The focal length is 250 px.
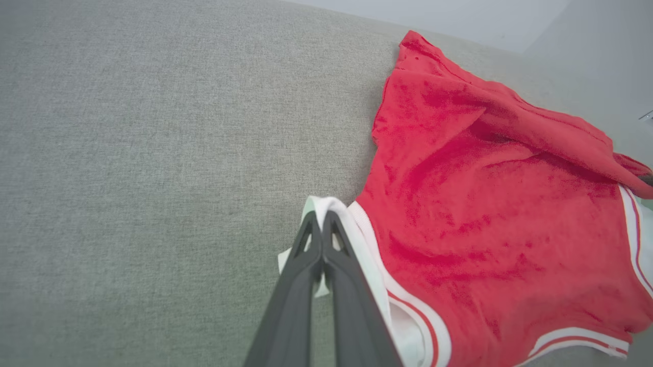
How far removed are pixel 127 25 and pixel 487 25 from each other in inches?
27.22

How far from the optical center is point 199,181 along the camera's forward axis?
6.94 inches

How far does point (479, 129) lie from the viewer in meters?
0.247

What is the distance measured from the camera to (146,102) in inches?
7.90

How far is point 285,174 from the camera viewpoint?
0.626 ft

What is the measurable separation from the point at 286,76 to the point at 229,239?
16.3cm

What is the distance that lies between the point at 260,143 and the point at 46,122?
0.160 meters

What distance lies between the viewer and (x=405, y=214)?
0.644 ft

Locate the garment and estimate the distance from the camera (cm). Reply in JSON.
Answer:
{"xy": [484, 213], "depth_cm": 21.8}

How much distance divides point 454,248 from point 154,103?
0.876 feet

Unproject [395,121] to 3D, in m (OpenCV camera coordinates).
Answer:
(0.063, -0.050, 0.231)

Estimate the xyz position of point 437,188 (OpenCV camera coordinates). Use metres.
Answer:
(0.096, 0.011, 0.215)

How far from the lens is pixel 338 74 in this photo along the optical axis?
260 mm

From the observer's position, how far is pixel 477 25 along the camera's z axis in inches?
22.22

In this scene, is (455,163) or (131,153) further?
(455,163)

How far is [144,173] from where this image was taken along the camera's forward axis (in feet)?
0.560

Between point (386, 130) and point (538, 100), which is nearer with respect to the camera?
point (386, 130)

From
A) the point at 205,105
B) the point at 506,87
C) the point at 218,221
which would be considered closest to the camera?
the point at 218,221
